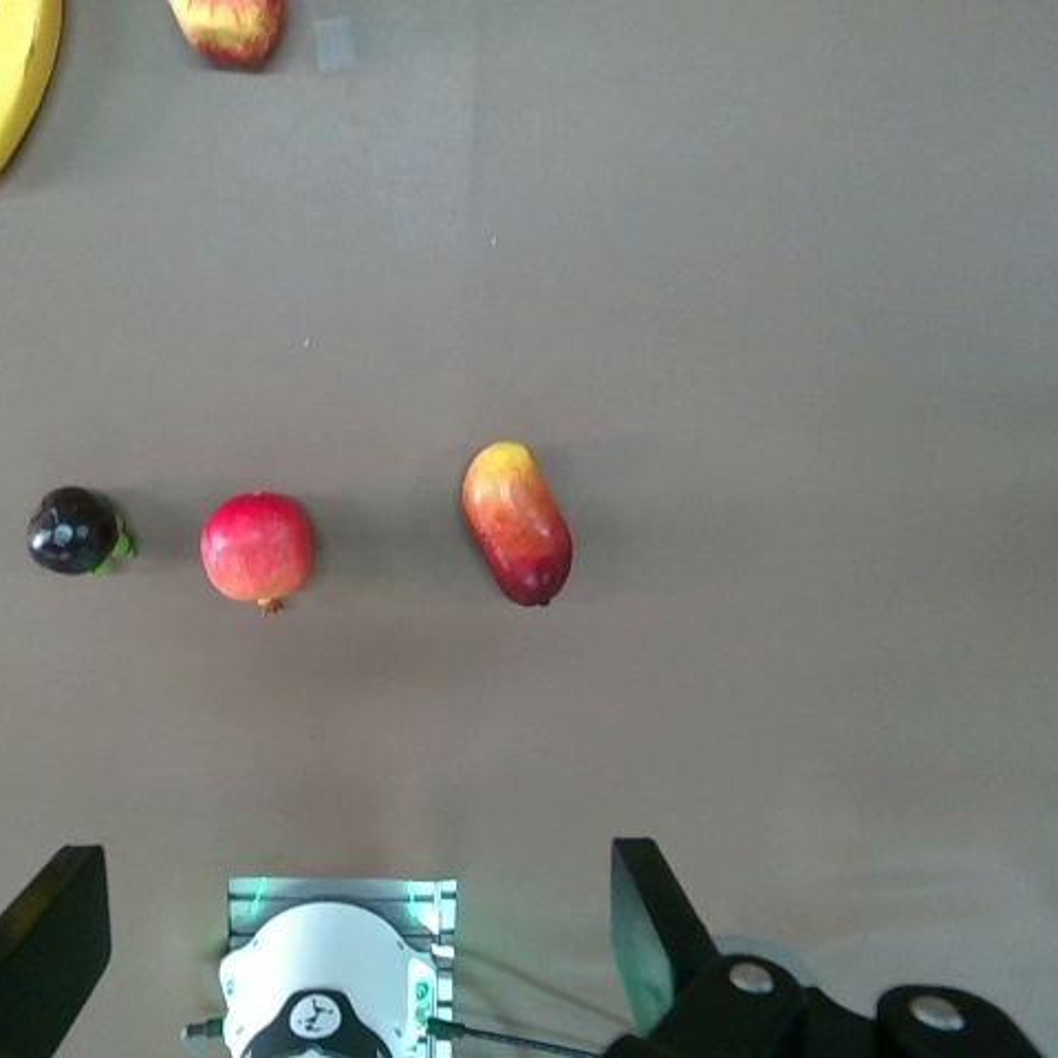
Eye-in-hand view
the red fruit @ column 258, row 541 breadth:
3.0 inches
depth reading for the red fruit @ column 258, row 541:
22.8 inches
